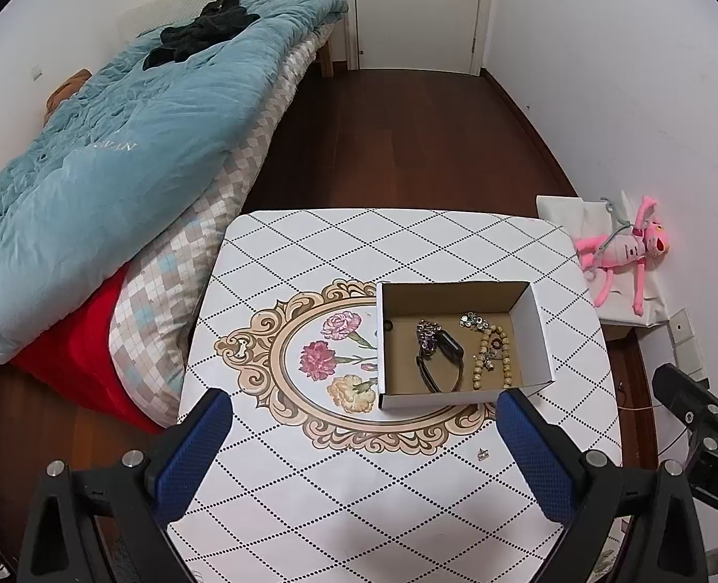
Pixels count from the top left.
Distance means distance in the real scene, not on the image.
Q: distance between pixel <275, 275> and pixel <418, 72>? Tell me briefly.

~2.067 m

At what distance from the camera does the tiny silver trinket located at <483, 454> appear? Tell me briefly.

The depth is 0.296 m.

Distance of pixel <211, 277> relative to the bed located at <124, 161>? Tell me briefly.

My estimate is 0.234 m.

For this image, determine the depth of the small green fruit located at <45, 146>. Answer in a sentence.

I can't find the small green fruit in this picture.

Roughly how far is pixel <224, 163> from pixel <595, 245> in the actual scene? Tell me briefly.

About 0.943 m, straight-line.

